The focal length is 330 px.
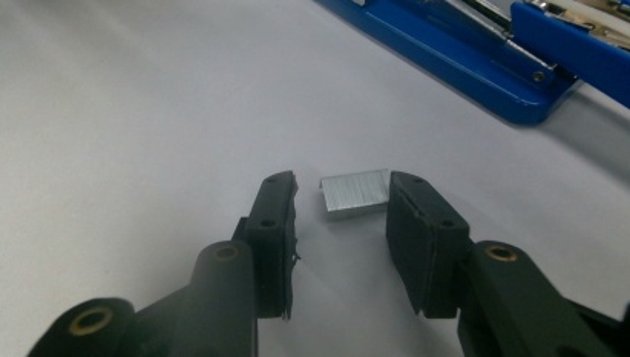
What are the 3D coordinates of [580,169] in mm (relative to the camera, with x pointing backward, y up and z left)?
(-117, 3, -93)

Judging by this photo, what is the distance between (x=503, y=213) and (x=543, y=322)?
0.236 ft

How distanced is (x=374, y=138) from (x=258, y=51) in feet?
0.232

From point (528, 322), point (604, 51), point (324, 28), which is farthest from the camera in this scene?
point (324, 28)

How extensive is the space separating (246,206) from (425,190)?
6.6 centimetres

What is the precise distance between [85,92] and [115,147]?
0.039 meters

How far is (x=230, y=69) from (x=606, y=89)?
0.140 metres

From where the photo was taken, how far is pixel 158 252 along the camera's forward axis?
115 mm

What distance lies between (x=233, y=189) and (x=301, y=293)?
1.78 inches

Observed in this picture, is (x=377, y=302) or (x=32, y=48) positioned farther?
(x=32, y=48)

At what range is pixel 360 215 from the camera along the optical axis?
0.366 feet

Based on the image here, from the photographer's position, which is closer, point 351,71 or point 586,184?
point 586,184

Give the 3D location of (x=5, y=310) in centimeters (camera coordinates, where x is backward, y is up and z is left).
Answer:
(-11.0, -4.4, 10.3)

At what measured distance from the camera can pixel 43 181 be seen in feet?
0.430

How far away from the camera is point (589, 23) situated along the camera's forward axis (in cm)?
10.5

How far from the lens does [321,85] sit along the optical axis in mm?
142

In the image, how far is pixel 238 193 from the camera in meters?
0.122

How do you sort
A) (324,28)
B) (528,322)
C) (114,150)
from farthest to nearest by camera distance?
(324,28) > (114,150) > (528,322)

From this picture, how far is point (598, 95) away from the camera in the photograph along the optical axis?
0.425 ft

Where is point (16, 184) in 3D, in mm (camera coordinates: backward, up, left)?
(-131, -2, 120)

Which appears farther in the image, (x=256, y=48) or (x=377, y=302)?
(x=256, y=48)

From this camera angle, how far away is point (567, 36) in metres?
0.103

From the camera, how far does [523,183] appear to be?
4.59 inches
